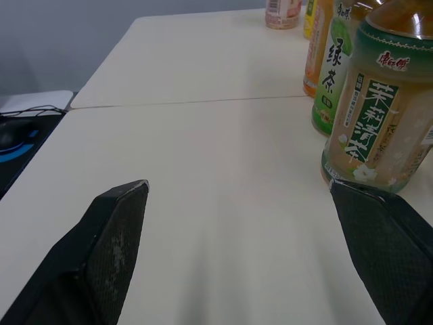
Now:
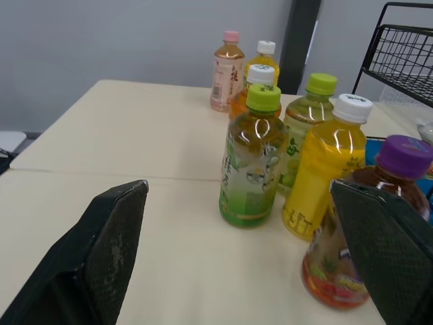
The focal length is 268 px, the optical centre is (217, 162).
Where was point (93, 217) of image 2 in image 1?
on the gripper
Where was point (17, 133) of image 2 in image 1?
[65, 92]
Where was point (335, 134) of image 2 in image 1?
out of view
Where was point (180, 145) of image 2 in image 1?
[244, 67]
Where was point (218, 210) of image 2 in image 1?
[310, 127]
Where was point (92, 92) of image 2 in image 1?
[132, 29]
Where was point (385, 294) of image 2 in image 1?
on the gripper
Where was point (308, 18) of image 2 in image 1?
out of view
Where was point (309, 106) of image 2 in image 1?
out of view
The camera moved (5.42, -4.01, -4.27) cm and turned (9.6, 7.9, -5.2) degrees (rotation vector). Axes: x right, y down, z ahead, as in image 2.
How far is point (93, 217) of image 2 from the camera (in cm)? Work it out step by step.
Same point in image 1: it moves with the camera, so can't triangulate
Depth ≈ 6.9 cm
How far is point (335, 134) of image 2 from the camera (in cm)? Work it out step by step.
Same point in image 1: out of view, so can't triangulate
Depth ≈ 23.4 cm
